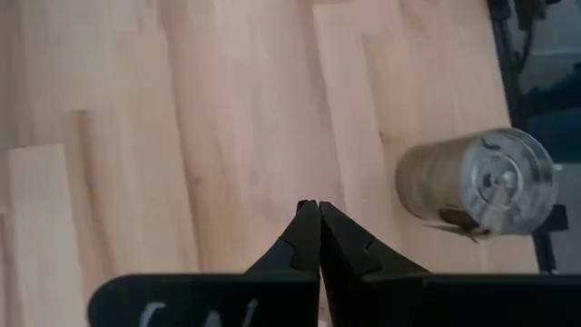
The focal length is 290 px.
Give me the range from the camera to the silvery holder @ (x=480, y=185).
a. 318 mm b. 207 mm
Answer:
b
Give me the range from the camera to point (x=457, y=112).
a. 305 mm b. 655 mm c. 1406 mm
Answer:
a
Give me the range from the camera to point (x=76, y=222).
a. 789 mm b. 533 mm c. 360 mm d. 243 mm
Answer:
d
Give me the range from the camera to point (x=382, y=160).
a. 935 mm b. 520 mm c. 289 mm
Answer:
c
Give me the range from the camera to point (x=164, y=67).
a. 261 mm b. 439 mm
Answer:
a
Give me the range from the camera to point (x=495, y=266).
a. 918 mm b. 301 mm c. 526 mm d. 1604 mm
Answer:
b
